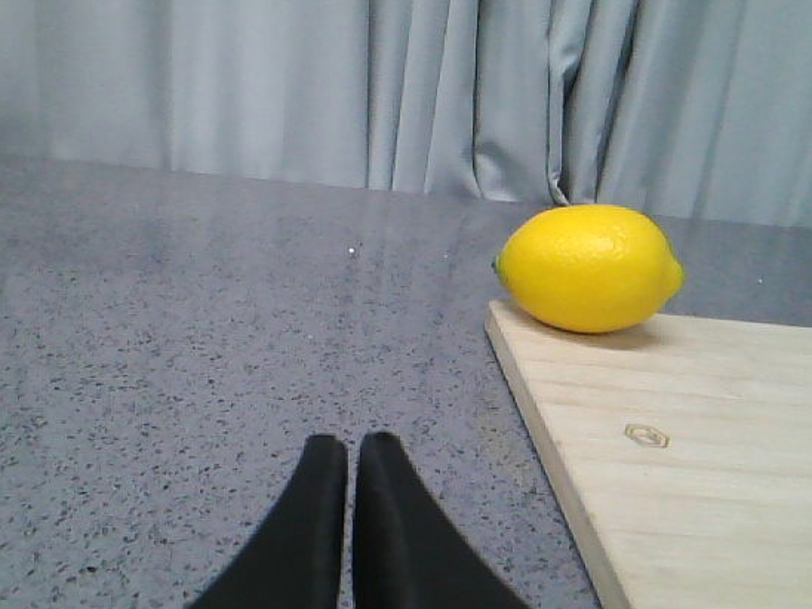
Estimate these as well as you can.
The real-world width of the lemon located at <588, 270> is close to 7.9 centimeters.
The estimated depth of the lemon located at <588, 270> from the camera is 35.6 centimeters.
